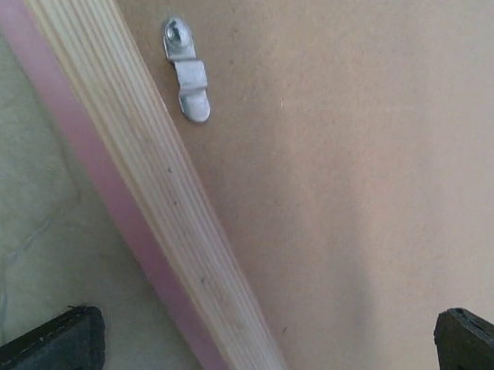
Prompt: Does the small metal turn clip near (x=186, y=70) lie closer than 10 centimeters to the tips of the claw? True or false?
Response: true

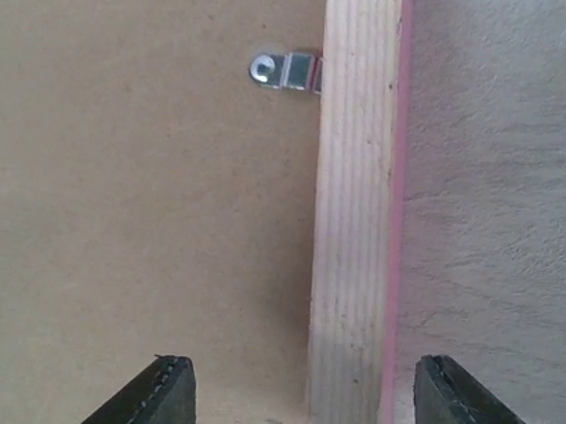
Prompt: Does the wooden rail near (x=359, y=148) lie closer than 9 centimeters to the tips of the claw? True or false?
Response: true

